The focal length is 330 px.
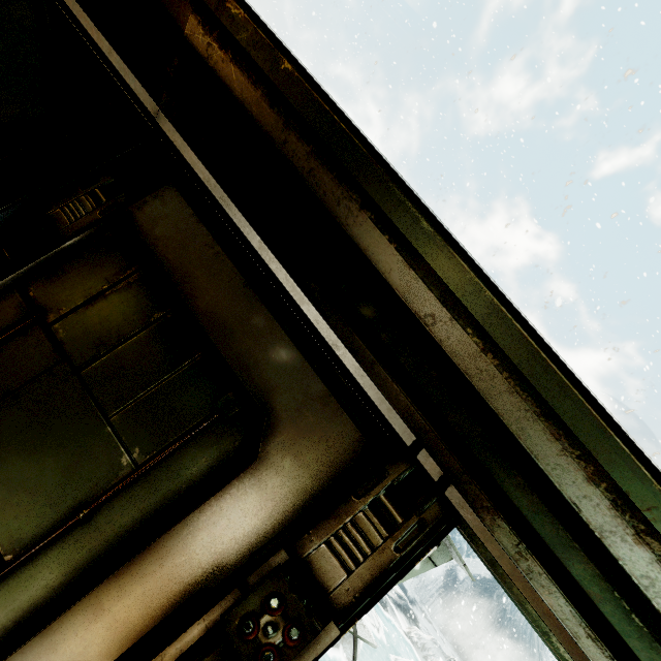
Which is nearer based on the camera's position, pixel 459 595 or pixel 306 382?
pixel 306 382

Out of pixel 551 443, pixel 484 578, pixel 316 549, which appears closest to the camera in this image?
pixel 551 443

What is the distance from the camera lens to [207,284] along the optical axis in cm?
133

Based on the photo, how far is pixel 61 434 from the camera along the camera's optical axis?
3.96 ft

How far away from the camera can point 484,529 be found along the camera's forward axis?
45.2 inches

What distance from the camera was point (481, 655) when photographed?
109 ft

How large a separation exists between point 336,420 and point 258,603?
22.8 inches

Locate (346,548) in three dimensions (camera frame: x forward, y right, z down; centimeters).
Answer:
(104, 5, 69)

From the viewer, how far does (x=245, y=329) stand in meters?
1.30

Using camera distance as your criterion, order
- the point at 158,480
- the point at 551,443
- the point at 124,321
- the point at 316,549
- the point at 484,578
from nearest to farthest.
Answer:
1. the point at 551,443
2. the point at 316,549
3. the point at 158,480
4. the point at 124,321
5. the point at 484,578

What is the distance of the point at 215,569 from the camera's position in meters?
1.12

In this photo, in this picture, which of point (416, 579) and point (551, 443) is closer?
point (551, 443)

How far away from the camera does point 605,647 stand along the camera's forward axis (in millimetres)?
1040

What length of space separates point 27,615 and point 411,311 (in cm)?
161

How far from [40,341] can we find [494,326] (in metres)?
1.62

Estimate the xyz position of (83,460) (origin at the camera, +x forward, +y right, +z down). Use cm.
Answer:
(119, -89, 47)

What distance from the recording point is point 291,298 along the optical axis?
1316 mm

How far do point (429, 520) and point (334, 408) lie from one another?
0.48 m

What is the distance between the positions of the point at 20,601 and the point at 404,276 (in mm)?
1657

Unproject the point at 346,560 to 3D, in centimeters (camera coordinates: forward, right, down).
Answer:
(104, 5, 72)

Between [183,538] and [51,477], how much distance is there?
53cm

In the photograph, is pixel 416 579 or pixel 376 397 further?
pixel 416 579

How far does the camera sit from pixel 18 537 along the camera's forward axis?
1132mm
